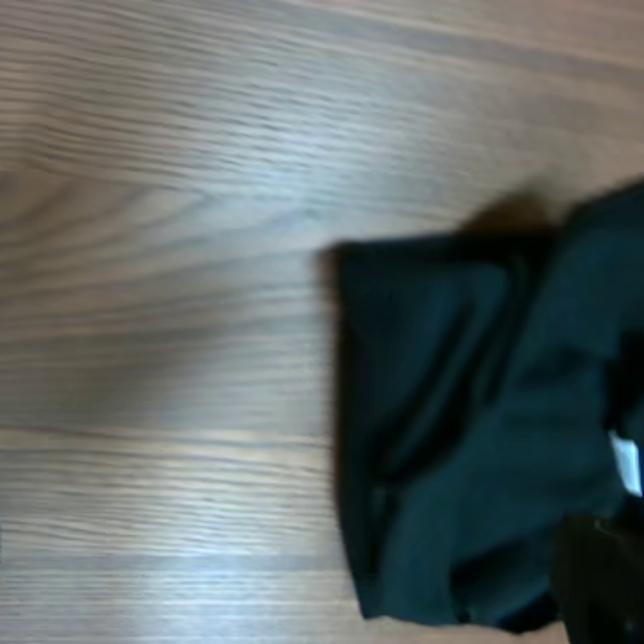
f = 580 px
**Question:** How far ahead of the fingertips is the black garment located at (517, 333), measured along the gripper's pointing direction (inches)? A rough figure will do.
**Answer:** 6 in ahead.

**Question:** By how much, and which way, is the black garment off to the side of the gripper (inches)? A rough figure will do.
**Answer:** I'd say 4 in to the right.

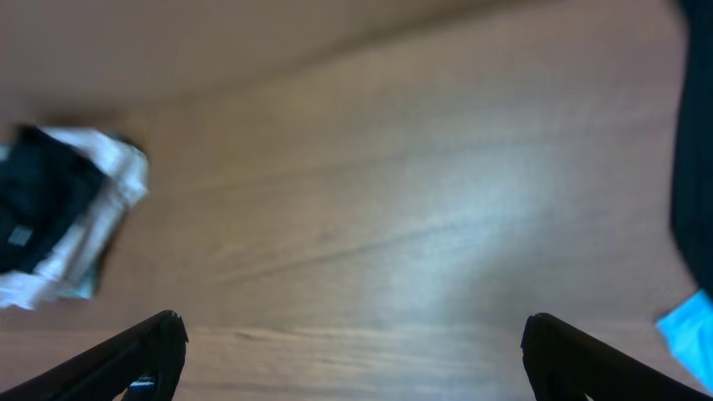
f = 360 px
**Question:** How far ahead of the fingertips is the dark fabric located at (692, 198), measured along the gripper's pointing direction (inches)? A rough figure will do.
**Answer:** 10 in ahead.

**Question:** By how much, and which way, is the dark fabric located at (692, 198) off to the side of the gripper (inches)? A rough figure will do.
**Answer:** I'd say 13 in to the right.

